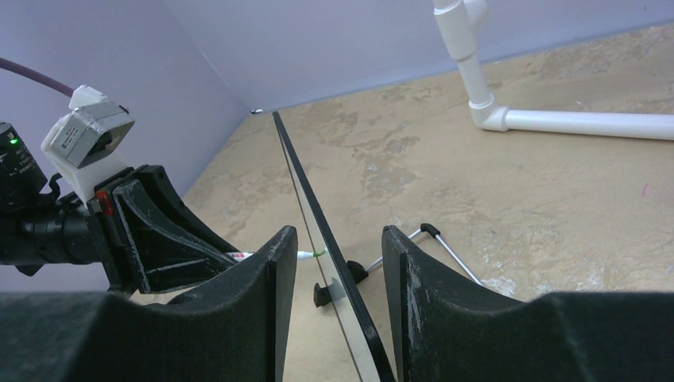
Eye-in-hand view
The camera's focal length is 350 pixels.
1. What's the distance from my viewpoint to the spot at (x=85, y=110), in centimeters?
24cm
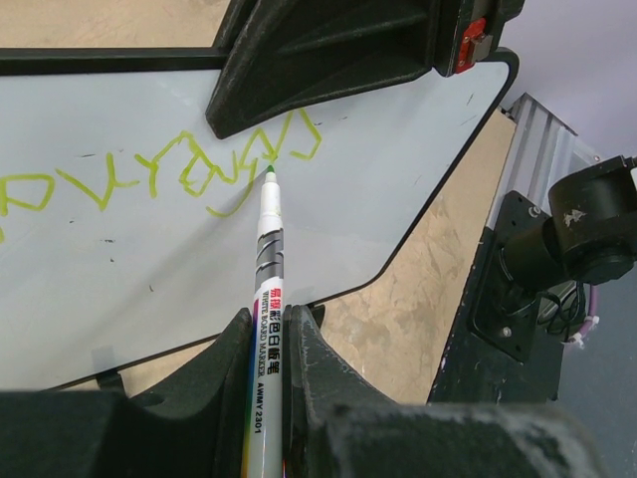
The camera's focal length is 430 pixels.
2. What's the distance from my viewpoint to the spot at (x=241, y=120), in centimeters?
15cm
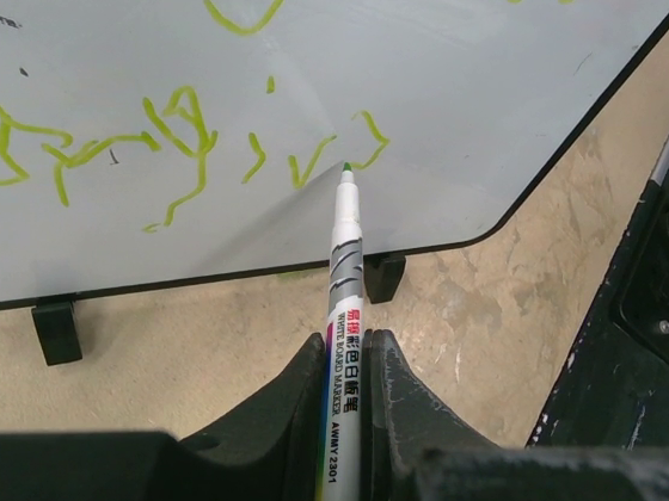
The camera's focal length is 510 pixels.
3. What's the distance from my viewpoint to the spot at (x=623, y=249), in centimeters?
35cm
